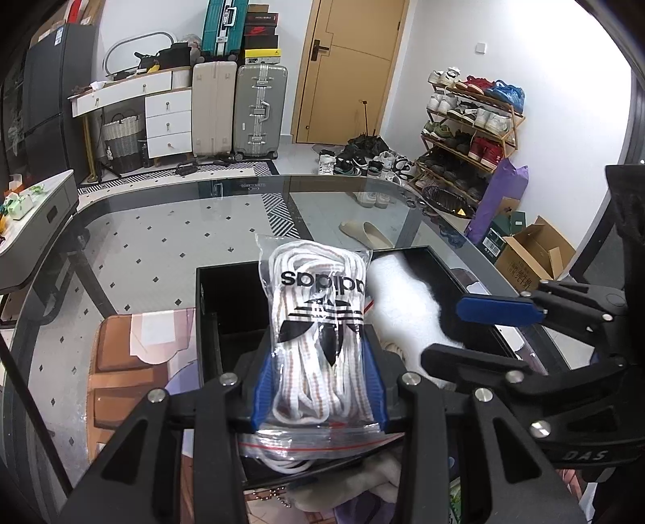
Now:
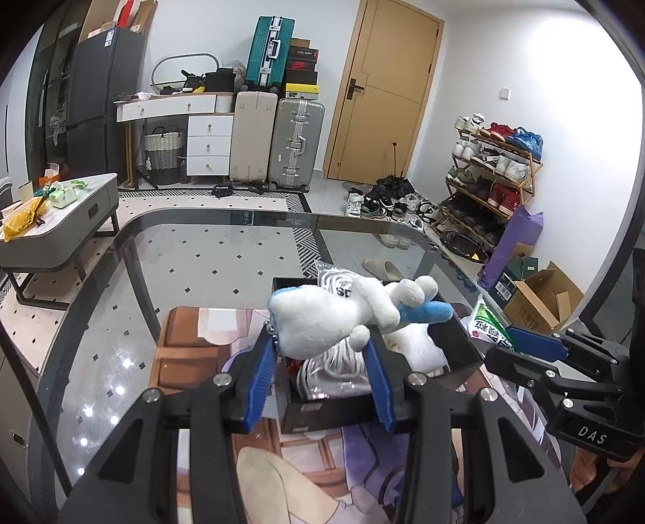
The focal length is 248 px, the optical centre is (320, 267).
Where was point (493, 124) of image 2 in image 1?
[469, 77]
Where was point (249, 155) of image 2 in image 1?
[211, 128]
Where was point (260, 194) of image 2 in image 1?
[226, 167]
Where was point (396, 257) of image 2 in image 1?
[375, 217]
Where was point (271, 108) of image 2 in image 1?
[230, 76]
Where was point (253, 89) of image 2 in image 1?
[210, 60]
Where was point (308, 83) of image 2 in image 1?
[268, 47]
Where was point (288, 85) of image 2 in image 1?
[248, 51]
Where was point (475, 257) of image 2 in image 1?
[461, 212]
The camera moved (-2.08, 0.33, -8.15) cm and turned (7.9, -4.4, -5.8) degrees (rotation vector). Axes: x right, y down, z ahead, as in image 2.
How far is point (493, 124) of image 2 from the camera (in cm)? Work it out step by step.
Match in image 1: (469, 77)
Lens distortion: too large to triangulate
Estimated depth ≈ 117.3 cm
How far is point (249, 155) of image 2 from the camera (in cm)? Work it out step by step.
Match in image 1: (211, 128)
Lens distortion: too large to triangulate
Estimated depth ≈ 165.5 cm
